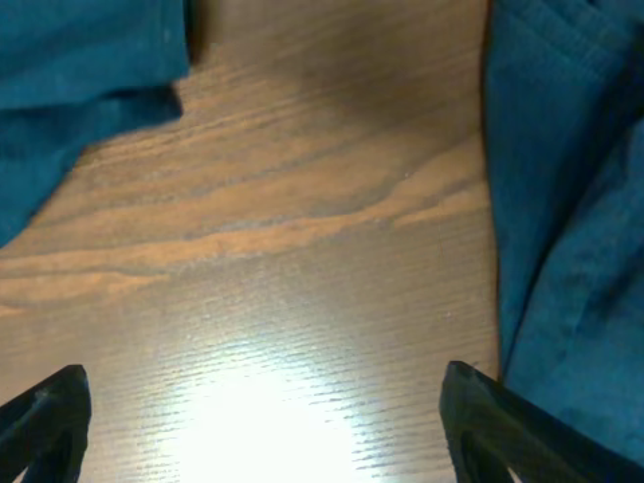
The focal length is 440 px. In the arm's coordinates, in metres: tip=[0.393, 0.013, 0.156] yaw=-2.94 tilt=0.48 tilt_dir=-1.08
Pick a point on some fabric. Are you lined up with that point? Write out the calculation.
Fabric: pixel (592, 67)
Going straight down, the gripper lands at: (304, 308)
Gap right in the image ≈ 0.148 m
Gap up in the image ≈ 0.128 m
Image right, in the arm's axes = (cos(yaw), sin(yaw)) = (cos(-2.94), sin(-2.94)) = (-0.980, -0.200)
Image up, in the arm's axes = (-sin(yaw), cos(yaw)) = (0.200, -0.980)
Move = gap right * image right + gap up * image up = 0.148 * (-0.980, -0.200) + 0.128 * (0.200, -0.980) = (-0.119, -0.155) m
Target = tip + move = (0.393, 0.013) + (-0.119, -0.155) = (0.274, -0.142) m
Distance to move = sqrt((-0.119)^2 + (-0.155)^2) = 0.195 m
Lined up (within 0.02 m)? 0.195 >= 0.02, so no
